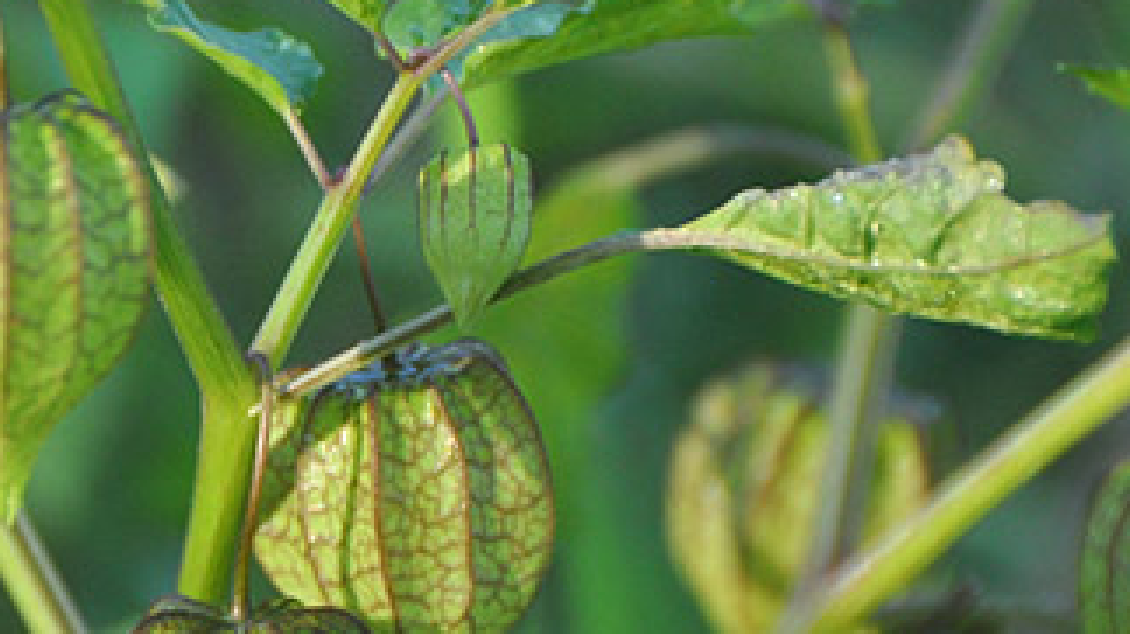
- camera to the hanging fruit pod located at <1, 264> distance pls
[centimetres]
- 25.4 centimetres.
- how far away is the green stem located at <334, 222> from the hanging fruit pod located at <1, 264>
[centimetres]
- 2.7 centimetres.
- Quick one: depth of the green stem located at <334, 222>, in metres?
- 0.265 metres.
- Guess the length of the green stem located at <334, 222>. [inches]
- 1.0 inches.
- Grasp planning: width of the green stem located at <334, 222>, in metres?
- 0.003 metres.
